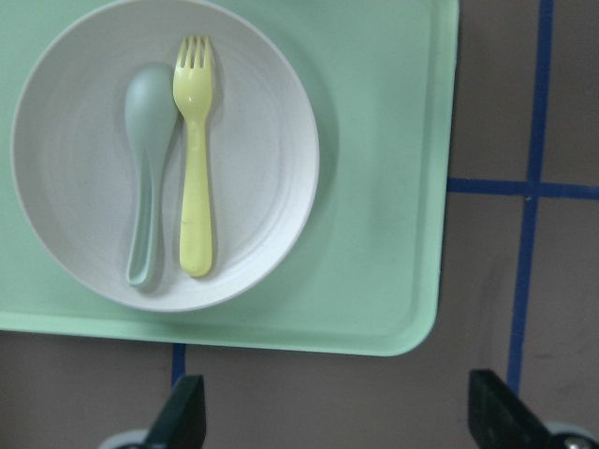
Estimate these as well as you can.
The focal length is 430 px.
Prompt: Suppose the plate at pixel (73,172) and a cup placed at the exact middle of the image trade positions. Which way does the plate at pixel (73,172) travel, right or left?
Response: Right.

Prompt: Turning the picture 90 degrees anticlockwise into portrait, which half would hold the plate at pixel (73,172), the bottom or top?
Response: Bottom.

